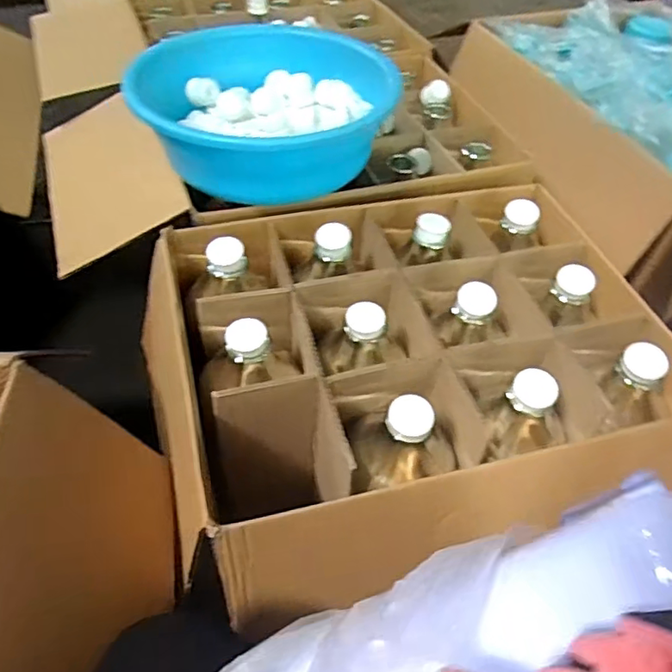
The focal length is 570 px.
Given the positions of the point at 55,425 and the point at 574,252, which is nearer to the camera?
the point at 55,425

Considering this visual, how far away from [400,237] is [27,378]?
20.82 inches

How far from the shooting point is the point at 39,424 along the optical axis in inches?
21.23

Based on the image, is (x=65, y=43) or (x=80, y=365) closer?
(x=80, y=365)

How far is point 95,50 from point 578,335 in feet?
3.990

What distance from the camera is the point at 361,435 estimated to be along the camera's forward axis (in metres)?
0.650

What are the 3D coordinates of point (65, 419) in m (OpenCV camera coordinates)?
(-0.271, 0.083, 0.572)

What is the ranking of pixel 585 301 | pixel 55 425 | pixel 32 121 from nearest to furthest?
1. pixel 55 425
2. pixel 585 301
3. pixel 32 121

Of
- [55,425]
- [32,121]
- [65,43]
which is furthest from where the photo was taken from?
[65,43]

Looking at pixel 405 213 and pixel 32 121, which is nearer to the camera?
pixel 405 213

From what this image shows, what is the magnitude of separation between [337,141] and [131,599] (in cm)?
62.8

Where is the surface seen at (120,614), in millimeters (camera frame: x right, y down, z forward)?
(-213, 275, 563)

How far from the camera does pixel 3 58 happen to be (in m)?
1.018

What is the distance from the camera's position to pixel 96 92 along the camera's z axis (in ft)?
4.347

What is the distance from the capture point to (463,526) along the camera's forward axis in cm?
57.6

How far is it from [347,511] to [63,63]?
1215 mm

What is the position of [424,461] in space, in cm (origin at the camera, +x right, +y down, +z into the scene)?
(9.6, 13.6, 61.9)

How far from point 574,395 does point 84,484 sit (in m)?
0.556

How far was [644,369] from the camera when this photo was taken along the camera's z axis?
65.3cm

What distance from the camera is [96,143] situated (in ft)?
3.389

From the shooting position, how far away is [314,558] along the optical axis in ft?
1.819

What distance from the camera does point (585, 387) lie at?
0.666 m

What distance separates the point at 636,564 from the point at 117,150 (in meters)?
1.034
